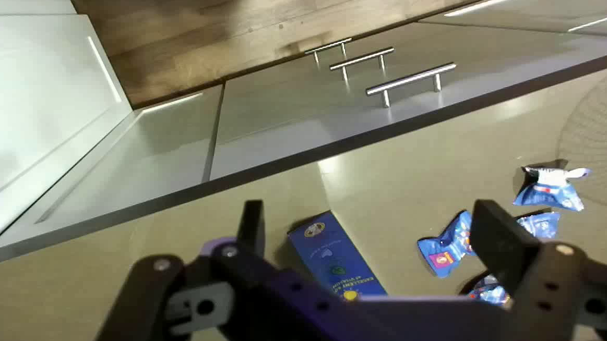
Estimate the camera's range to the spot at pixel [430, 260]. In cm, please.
49.1 cm
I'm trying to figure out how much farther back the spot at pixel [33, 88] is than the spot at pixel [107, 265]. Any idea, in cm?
24.1 cm
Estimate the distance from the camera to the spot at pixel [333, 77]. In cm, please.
80.4 cm
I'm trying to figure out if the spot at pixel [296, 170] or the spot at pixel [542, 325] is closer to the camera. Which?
the spot at pixel [542, 325]
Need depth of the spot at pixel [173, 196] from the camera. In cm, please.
44.1 cm
